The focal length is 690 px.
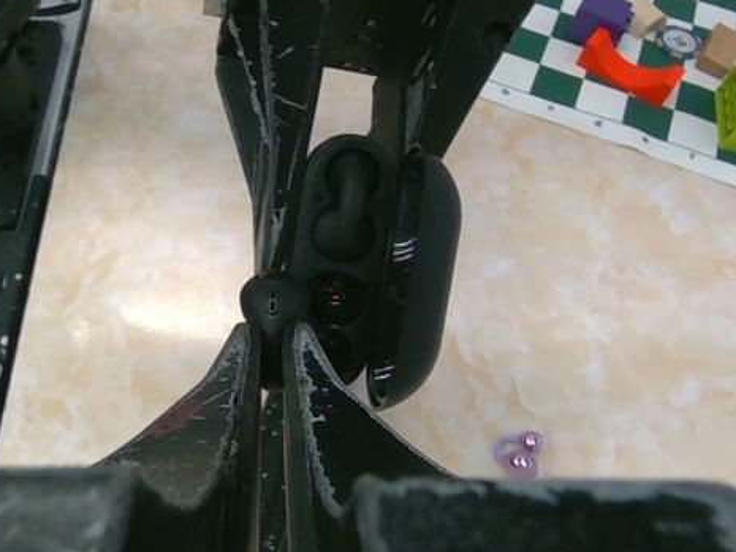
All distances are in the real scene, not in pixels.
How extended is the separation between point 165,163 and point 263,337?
0.377m

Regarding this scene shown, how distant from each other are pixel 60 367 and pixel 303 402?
35.0 centimetres

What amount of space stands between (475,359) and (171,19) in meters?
0.372

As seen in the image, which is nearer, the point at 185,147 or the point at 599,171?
the point at 185,147

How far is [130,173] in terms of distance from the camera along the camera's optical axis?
0.473 meters

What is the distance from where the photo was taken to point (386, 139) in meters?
0.198

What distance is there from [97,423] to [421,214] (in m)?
0.299

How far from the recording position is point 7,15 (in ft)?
1.252

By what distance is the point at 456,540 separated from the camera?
3.3 cm

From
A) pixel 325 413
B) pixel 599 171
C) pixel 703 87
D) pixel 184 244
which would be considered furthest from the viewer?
pixel 703 87

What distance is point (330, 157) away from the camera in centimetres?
17.1

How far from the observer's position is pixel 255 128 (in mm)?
191

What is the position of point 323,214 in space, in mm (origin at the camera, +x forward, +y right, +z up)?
(169, -11, 15)

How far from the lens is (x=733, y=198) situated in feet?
1.748

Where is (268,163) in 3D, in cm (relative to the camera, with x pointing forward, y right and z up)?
(17.7, -2.6, 2.9)

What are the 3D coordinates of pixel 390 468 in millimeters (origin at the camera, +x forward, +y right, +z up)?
(77, 2, -21)

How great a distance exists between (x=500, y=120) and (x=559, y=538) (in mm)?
533

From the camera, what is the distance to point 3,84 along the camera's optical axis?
432mm

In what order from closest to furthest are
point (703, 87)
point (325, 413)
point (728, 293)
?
1. point (325, 413)
2. point (728, 293)
3. point (703, 87)

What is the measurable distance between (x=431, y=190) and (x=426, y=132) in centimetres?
2.1

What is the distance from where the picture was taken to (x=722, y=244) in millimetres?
510

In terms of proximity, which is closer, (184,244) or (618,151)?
(184,244)

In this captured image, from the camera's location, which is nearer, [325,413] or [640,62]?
[325,413]
